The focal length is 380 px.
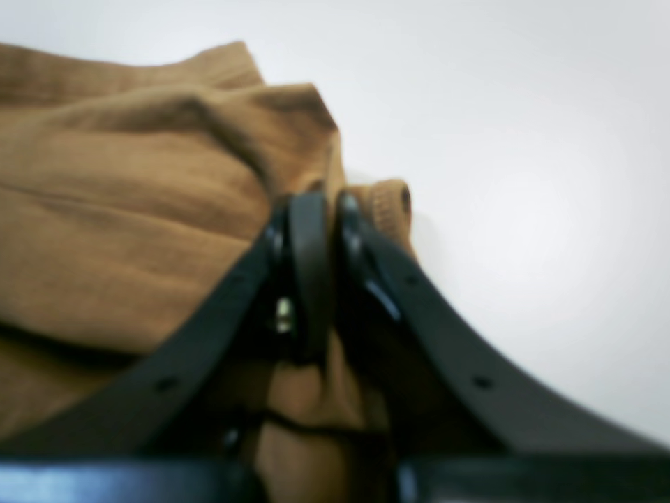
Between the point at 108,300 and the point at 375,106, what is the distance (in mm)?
120

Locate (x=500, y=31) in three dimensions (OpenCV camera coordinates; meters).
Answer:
(0.065, -0.086, 0.150)

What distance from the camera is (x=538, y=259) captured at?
0.12 meters

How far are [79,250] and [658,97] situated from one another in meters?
0.21

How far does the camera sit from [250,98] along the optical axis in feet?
0.46

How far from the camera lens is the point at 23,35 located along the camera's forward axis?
200 millimetres

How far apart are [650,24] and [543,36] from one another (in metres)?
0.04

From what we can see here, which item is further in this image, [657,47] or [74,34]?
[74,34]

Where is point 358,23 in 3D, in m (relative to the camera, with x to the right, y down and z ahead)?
(0.010, -0.097, 0.163)

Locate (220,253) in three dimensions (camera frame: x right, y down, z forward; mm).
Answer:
(-39, 1, 131)

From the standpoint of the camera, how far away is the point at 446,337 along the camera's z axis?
0.07 meters

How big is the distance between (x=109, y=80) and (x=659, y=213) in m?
0.21

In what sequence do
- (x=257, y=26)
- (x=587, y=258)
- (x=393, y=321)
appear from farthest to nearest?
(x=257, y=26)
(x=587, y=258)
(x=393, y=321)

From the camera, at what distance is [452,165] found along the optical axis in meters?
0.14

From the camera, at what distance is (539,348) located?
0.12 meters

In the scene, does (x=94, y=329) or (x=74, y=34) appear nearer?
(x=94, y=329)

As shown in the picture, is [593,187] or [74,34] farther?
[74,34]

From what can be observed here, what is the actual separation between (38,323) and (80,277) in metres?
0.02

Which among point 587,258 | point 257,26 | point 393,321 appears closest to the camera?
point 393,321

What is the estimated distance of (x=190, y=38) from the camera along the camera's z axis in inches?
7.00

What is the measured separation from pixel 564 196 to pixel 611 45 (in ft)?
0.21

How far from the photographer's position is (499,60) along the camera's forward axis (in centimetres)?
14.6

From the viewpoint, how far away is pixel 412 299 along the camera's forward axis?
0.248ft
